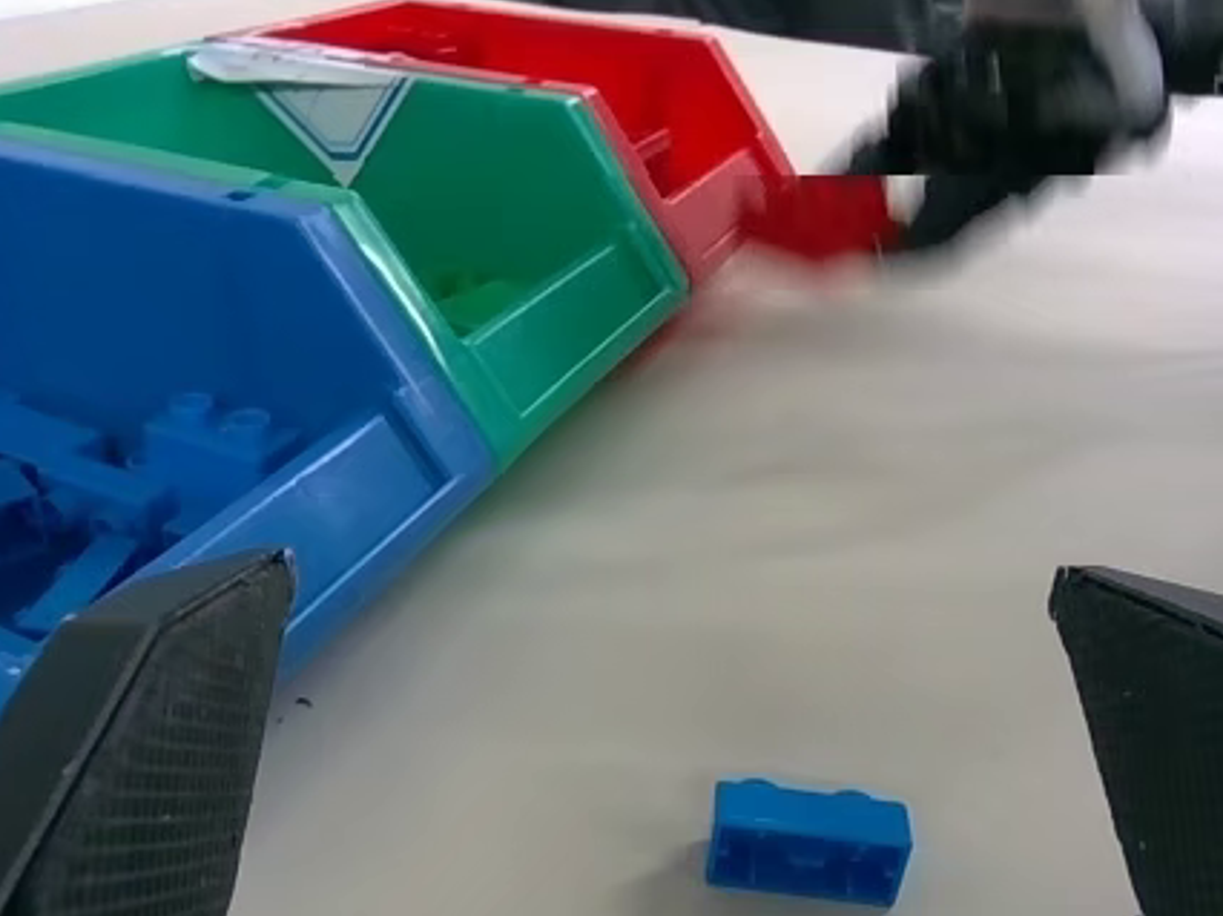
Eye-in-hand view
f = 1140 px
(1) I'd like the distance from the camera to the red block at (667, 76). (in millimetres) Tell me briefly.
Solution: I'd estimate 422 millimetres.
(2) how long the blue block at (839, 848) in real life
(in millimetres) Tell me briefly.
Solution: 32 millimetres end to end.
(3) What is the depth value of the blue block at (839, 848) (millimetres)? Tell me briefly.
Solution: Approximately 186 millimetres.
